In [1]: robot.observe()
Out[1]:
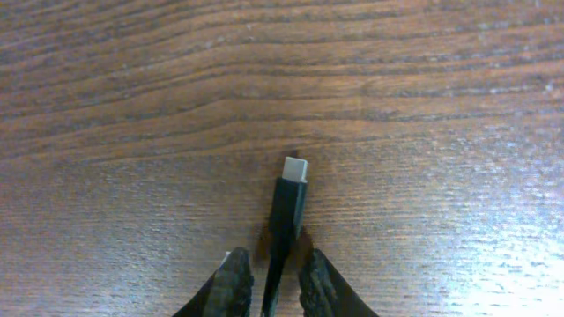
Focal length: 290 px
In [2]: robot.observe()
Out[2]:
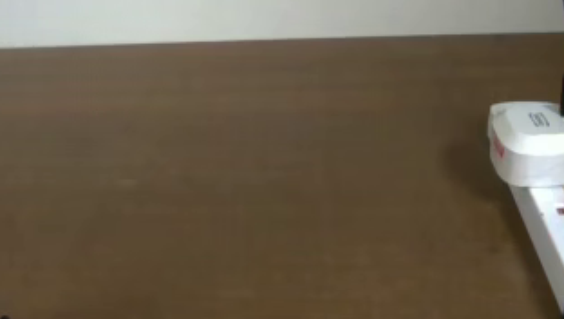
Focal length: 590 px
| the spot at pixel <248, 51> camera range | 60 centimeters. |
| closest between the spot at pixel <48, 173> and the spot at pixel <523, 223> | The spot at pixel <523, 223>. |
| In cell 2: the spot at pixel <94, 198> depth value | 41 centimeters. |
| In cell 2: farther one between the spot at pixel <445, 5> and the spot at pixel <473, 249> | The spot at pixel <445, 5>. |
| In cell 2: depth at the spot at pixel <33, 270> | 36 centimeters. |
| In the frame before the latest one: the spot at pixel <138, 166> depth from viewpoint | 11 centimeters. |
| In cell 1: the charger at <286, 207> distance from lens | 9 centimeters. |
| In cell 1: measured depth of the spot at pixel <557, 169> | 8 centimeters. |
